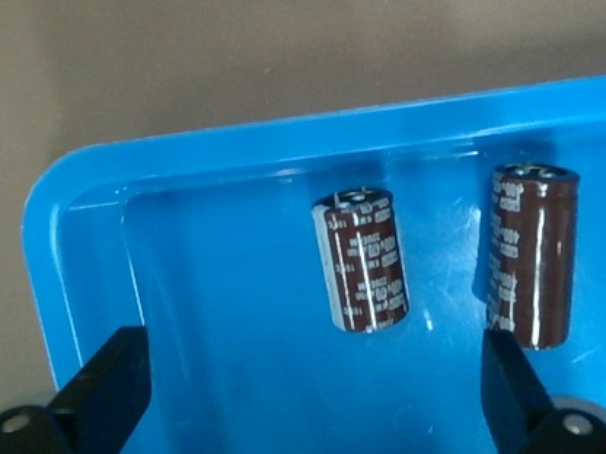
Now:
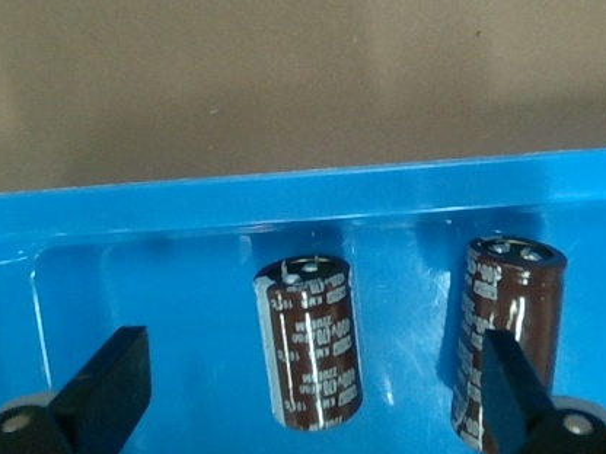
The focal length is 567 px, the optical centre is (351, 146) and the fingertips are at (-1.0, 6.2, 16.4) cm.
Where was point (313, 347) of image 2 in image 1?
[365, 259]
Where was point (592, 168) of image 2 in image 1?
[595, 92]
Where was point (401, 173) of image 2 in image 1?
[430, 108]
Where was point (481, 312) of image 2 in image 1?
[507, 223]
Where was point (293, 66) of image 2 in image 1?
[334, 26]
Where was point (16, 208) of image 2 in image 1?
[113, 155]
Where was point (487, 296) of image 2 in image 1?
[511, 209]
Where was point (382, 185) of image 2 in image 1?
[414, 119]
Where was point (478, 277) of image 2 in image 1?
[503, 194]
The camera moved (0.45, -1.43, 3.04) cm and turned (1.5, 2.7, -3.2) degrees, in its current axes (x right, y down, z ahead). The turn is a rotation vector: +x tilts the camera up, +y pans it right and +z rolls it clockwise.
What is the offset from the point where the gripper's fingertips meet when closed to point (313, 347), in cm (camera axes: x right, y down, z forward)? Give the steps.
Match in image 1: (365, 259)
Lens distortion: small
Without the rotation = (365, 259) rotated by (-1.5, -2.7, 3.2) degrees = (332, 274)
Shift in y = 274 − 347 = -73 px
Pixels from centre = 274 − 146 = 128 px
Depth = (focal length × move down − pixels from centre × move ahead) ÷ shift = (567 × (-1.43) − 128 × 3.04) ÷ (-73) = (-810.81 − 389.12) ÷ (-73) = -1199.93 ÷ (-73) = 16.4 cm
Right of the camera = (x − centre x) × depth ÷ focal length = (313 − 351) × 16.4 ÷ 567 = -1.1 cm
Down from the camera = (y − centre y) × depth ÷ focal length = (347 − 146) × 16.4 ÷ 567 = 5.8 cm
Offset = (right, down, depth) − fingertips = (-1.1, 5.8, 16.4) − (-1.0, 6.2, 16.4) = (-0.1, -0.4, 0.0) cm
If I closed now, would that point be between the fingertips? yes
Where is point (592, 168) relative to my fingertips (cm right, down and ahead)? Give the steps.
Match in image 1: (595, 92)
Lens distortion: small
Without the rotation = (595, 92) rotated by (-1.5, -2.7, 3.2) degrees = (566, 120)
Shift in y = 120 − 168 = -48 px
Pixels from centre = 120 − 146 = -26 px
Depth = (focal length × move down − pixels from centre × move ahead) ÷ shift = (567 × (-1.43) − (-26) × 3.04) ÷ (-48) = (-810.81 − (-79.04)) ÷ (-48) = -731.77 ÷ (-48) = 15.2 cm
Right of the camera = (x − centre x) × depth ÷ focal length = (592 − 351) × 15.2 ÷ 567 = 6.5 cm
Down from the camera = (y − centre y) × depth ÷ focal length = (168 − 146) × 15.2 ÷ 567 = 0.6 cm
Offset = (right, down, depth) − fingertips = (6.5, 0.6, 15.2) − (-1.0, 6.2, 16.4) = (7.5, -5.6, -1.2) cm
If I closed now, would that point be between the fingertips? no
